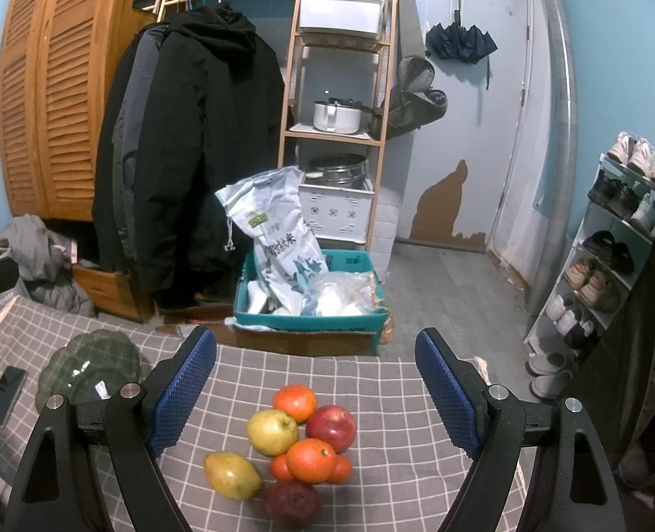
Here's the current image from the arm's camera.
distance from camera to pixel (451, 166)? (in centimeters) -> Its depth is about 154.7 centimeters.
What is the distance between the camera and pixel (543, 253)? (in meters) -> Roughly 1.200 meters.
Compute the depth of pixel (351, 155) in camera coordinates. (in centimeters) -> Roughly 97.9 centimeters.
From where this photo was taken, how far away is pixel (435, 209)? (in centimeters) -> Approximately 169.6 centimeters.
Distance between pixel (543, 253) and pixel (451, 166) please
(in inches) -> That's roughly 28.9 inches.
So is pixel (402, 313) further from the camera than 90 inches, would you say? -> No
